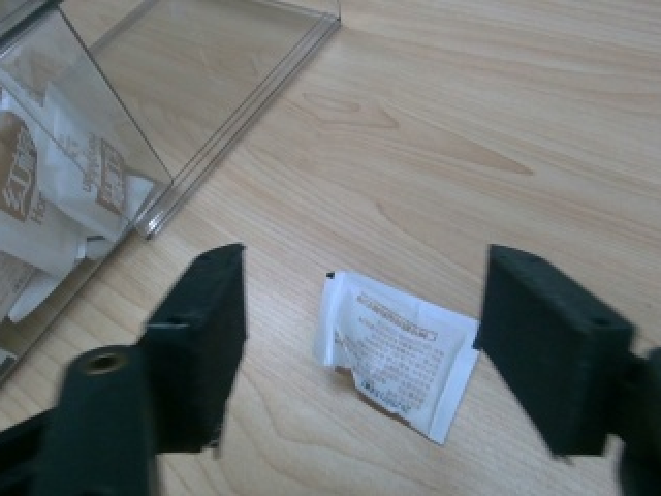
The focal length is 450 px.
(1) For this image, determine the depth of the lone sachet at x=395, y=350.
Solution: 18.2 centimeters.
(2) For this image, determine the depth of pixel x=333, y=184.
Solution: 22.7 centimeters.
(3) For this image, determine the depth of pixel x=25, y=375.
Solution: 19.7 centimeters.
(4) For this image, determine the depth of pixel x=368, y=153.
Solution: 23.4 centimeters.
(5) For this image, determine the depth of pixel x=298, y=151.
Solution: 24.0 centimeters.
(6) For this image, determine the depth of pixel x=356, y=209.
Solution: 21.7 centimeters.
